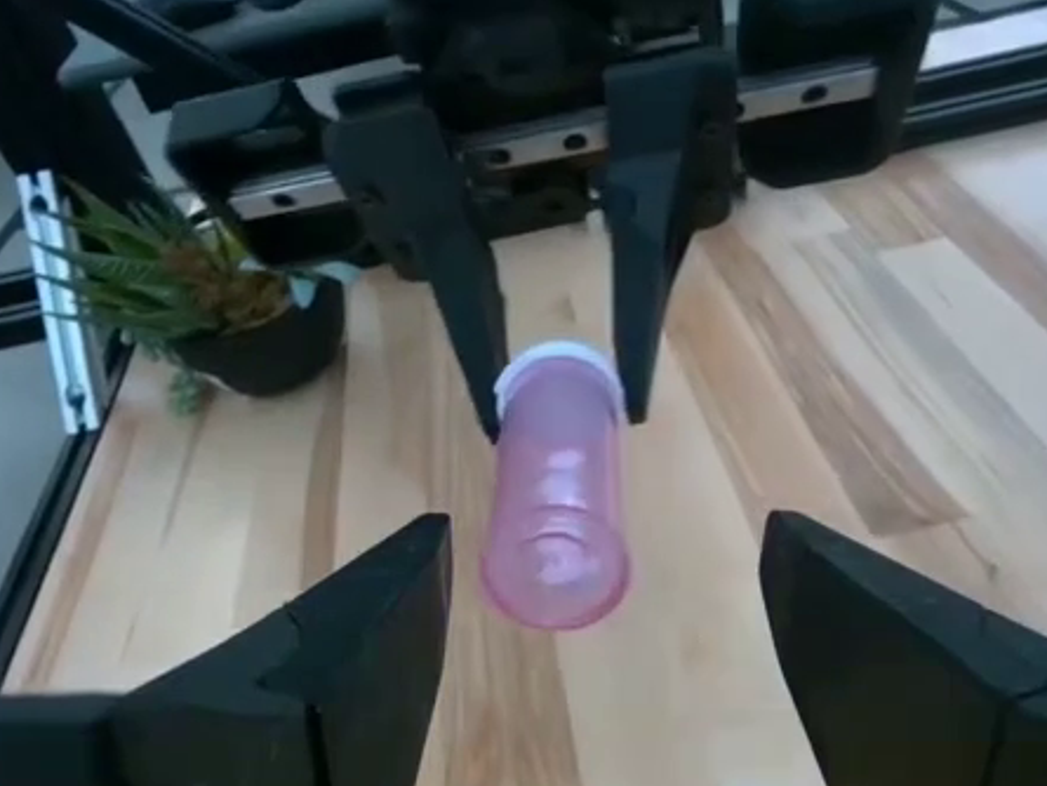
viewer distance to the pink bottle (m) = 0.109
true width of the pink bottle (m) = 0.020
